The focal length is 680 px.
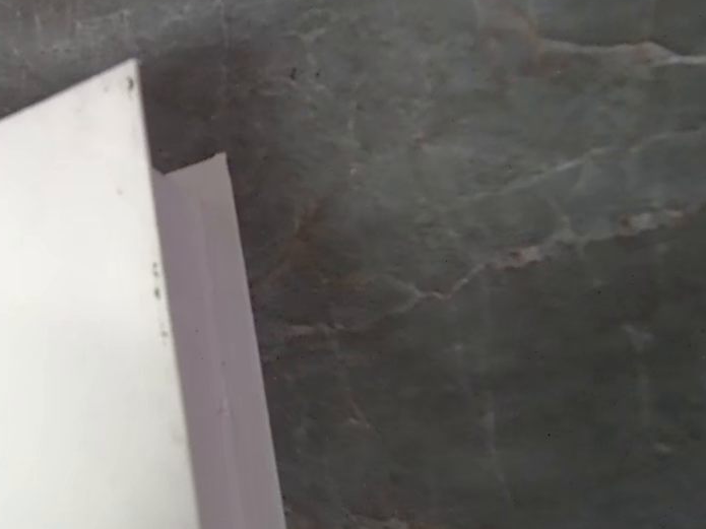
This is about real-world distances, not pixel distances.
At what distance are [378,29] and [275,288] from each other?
49 mm

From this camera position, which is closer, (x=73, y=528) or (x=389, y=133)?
(x=73, y=528)

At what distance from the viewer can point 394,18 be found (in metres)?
0.140

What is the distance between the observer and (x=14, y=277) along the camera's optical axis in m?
0.095

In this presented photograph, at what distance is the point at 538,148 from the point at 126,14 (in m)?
0.088

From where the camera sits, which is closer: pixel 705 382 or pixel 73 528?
pixel 73 528

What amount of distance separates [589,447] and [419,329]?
3.1 centimetres

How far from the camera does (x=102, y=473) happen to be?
0.087 m

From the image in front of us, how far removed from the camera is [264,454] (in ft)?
0.415

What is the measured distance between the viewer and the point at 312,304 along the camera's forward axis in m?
0.133

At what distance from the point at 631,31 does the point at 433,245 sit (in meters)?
0.044

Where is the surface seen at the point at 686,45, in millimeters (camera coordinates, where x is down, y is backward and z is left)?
(-32, -133, -49)

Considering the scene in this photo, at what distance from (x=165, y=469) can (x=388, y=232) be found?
0.209 feet

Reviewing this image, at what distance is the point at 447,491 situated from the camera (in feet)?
0.406

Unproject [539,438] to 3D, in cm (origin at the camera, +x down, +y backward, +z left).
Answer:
(2.7, -12.4, -2.9)

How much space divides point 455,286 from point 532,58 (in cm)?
3.9

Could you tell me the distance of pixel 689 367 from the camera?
123 millimetres

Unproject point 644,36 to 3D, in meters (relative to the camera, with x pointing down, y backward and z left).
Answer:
(-0.034, -0.134, -0.044)

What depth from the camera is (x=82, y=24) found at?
151 mm

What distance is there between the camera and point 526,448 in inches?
4.87

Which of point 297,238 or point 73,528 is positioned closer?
point 73,528
